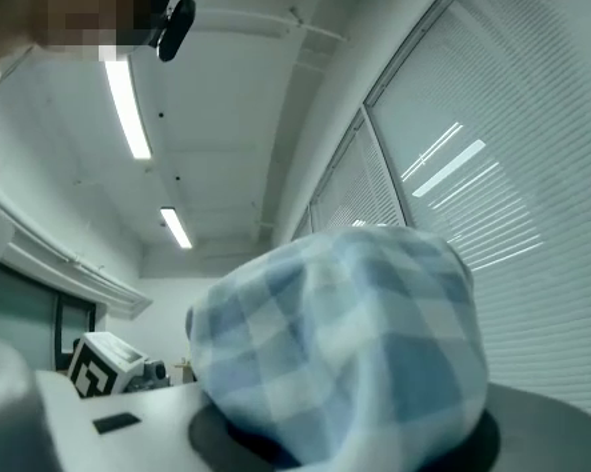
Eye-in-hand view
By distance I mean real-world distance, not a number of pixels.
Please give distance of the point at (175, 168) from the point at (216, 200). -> ~0.92 metres
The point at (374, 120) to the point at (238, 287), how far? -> ~1.24 metres
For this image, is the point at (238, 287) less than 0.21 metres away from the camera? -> Yes
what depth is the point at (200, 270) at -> ~4.47 metres
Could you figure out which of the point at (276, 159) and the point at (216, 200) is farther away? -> The point at (216, 200)
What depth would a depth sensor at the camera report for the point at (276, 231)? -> ~3.87 metres
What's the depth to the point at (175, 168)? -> ~2.79 metres
